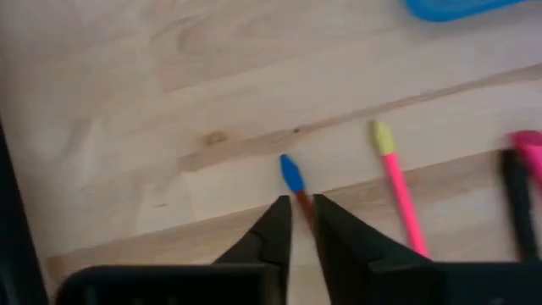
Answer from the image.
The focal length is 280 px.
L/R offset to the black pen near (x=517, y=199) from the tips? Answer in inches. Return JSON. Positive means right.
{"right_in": 5.8}
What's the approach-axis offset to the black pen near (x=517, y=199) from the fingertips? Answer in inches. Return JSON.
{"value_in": 2.3}
